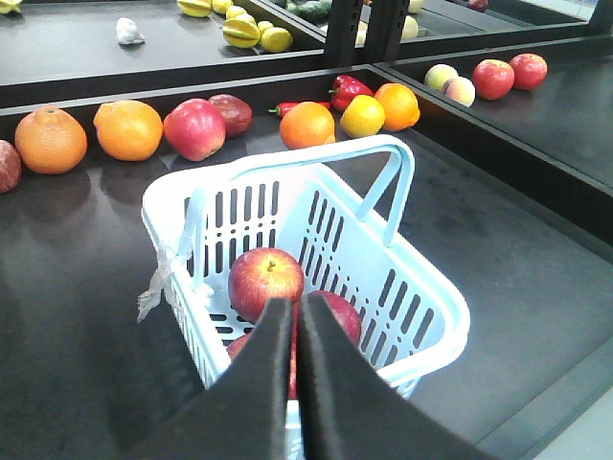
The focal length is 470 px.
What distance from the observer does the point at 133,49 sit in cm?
111.5

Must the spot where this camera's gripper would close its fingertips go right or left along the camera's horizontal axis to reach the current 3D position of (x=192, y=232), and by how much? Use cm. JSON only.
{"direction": "left", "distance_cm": 7.2}

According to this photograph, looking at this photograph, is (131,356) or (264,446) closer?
(264,446)

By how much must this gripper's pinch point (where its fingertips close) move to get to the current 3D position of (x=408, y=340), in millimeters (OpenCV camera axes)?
(96, 83, 284)

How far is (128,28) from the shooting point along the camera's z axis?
1.110m

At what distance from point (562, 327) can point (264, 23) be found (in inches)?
39.84

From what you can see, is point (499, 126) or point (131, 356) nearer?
point (131, 356)

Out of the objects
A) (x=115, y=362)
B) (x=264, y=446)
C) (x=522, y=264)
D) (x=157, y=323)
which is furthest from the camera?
(x=522, y=264)

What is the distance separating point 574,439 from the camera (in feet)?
1.386

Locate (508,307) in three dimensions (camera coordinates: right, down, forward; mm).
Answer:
(256, 119, 573)

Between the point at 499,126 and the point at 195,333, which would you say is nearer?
the point at 195,333

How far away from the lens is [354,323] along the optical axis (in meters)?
0.437

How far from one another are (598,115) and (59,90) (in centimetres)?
116.7

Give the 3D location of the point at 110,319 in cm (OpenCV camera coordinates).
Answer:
(-19.0, 11.5, 49.0)

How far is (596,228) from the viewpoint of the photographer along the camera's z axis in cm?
70.9

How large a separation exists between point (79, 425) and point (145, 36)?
102.2cm

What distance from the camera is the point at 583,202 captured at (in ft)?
2.353

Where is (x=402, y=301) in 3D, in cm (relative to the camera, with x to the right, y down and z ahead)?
(9.3, 8.1, 41.1)

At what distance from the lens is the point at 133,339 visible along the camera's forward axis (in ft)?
1.550

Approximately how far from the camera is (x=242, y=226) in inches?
20.41

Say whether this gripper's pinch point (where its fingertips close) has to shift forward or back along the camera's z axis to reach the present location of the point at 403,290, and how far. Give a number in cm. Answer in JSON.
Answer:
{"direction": "forward", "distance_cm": 29.4}

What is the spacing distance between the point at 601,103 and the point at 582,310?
33.75 inches

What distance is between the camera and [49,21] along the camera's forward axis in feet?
3.920

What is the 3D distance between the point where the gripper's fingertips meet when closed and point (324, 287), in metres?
0.403

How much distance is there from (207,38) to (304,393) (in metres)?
1.267

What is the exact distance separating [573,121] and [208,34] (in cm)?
93.0

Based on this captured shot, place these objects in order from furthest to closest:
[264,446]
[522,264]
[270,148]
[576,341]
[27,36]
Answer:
1. [27,36]
2. [270,148]
3. [522,264]
4. [576,341]
5. [264,446]
